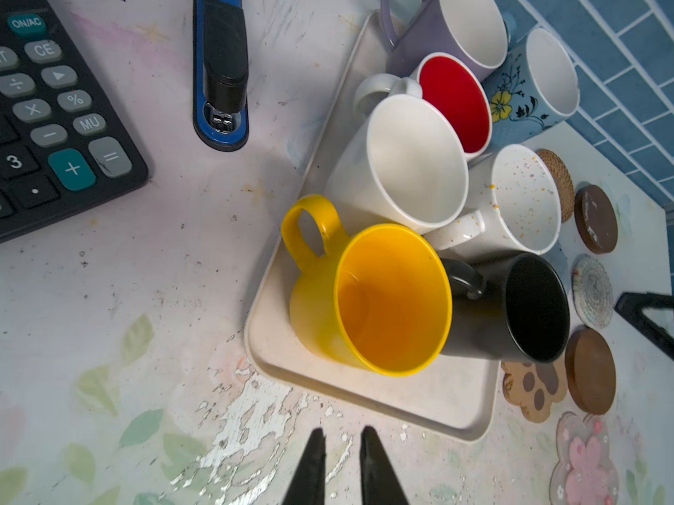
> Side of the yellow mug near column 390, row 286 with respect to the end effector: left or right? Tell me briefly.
Right, judging by the image.
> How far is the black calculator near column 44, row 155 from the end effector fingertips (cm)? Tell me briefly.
Around 22.7 cm to the black calculator near column 44, row 155.
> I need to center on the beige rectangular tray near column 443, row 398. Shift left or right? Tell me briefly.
It's right for the beige rectangular tray near column 443, row 398.
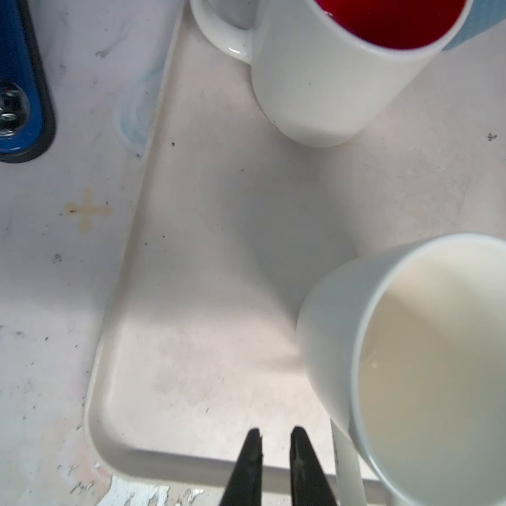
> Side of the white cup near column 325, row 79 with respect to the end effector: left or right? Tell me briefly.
Right, judging by the image.
